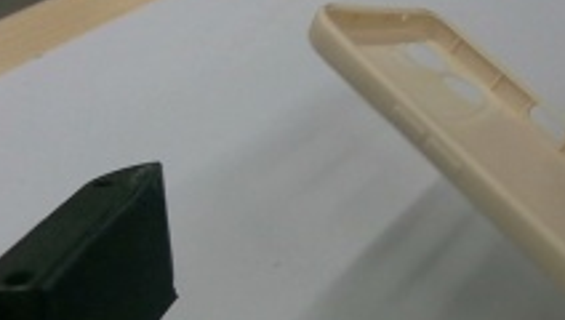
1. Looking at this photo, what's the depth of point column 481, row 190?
15.8 cm
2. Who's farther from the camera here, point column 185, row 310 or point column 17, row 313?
Point column 185, row 310
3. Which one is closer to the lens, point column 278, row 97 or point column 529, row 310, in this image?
Point column 529, row 310
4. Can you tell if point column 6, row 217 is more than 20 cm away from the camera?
Yes
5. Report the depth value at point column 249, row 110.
33.9 cm
